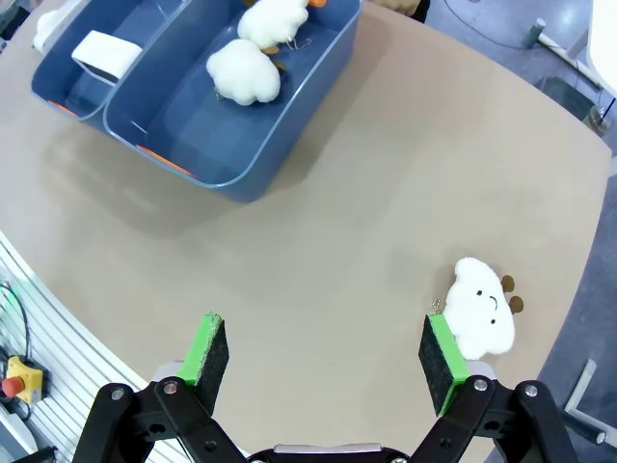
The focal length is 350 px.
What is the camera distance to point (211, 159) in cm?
39.2

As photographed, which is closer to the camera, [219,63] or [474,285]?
[474,285]

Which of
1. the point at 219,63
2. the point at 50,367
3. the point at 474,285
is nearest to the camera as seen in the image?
the point at 474,285

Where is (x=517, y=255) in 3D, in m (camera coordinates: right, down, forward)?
(0.244, 0.020, 0.361)

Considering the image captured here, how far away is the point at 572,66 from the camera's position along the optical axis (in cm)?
126.7

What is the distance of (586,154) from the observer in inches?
14.58

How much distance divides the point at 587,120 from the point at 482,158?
2.486 ft

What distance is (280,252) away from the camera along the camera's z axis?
0.38 meters

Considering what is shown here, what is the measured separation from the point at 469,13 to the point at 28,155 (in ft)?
5.99

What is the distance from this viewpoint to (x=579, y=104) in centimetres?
83.4

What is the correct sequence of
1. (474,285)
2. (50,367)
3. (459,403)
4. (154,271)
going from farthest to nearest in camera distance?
1. (50,367)
2. (154,271)
3. (474,285)
4. (459,403)

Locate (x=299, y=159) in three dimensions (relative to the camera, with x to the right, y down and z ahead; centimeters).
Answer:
(-1.1, -9.0, 39.6)

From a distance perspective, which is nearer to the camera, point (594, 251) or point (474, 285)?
point (474, 285)

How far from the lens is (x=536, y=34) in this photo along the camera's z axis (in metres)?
1.20

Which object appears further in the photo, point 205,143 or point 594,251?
point 594,251

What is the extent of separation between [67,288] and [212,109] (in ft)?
1.03

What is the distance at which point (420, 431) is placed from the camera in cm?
34.2

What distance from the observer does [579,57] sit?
126.5 cm

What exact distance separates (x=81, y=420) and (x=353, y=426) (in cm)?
54.8

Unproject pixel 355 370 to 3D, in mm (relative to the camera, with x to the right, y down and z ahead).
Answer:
(50, 143, 358)

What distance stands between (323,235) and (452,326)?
16.9 centimetres

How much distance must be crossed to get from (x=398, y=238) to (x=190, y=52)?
0.35 metres

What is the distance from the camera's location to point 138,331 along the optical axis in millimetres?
383
